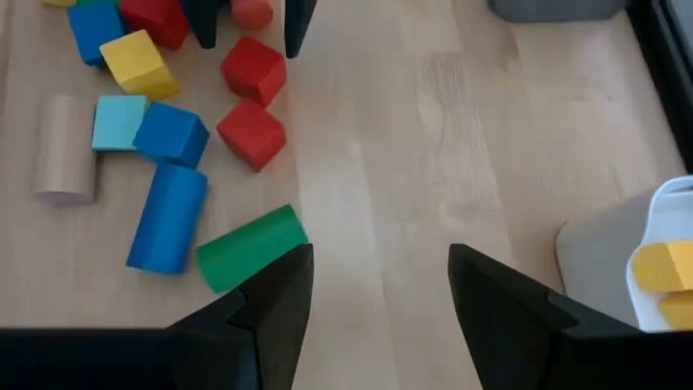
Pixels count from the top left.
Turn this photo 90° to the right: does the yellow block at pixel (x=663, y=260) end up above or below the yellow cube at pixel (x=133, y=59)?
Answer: Below.
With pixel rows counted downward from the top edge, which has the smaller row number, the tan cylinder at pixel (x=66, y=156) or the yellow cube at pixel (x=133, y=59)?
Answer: The yellow cube.
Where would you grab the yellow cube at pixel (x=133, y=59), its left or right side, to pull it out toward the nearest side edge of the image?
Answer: Left.
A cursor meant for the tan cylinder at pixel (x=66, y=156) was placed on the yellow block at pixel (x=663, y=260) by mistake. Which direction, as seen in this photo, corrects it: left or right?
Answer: Left.
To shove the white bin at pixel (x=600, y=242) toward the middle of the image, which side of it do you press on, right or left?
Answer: Right.
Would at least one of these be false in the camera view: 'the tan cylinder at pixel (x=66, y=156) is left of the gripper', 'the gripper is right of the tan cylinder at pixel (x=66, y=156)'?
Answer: No.
